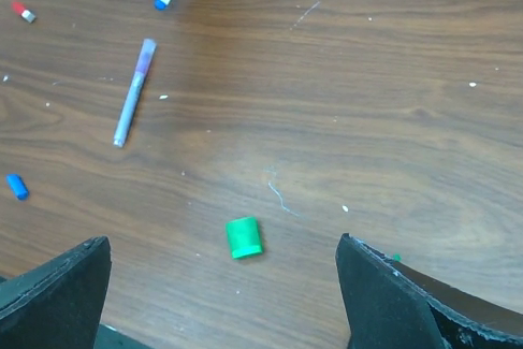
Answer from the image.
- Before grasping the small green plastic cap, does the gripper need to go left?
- No.
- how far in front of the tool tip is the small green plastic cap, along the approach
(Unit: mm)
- 113 millimeters.
